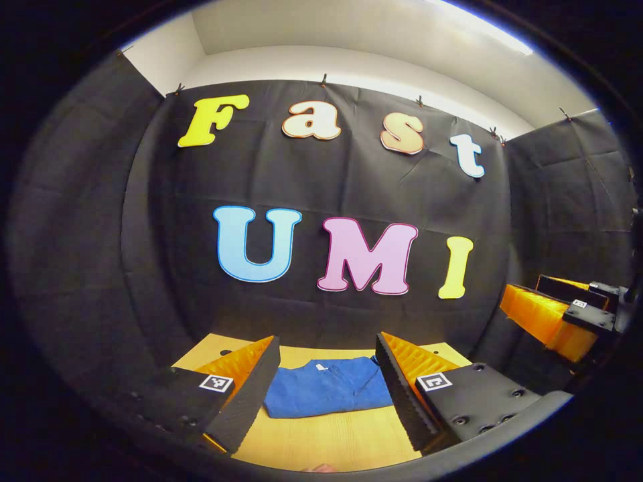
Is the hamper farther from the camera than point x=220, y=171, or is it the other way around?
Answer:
No hamper in view, so I can't say.
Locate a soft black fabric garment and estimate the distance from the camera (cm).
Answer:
I'd need a view that shows the soft black fabric garment, and this one doesn't.
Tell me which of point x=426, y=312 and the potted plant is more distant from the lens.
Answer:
This image doesn't seem to have a potted plant in it.
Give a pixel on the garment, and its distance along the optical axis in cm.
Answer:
x=327, y=388, 55.5 cm
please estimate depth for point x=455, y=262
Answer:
76.5 cm
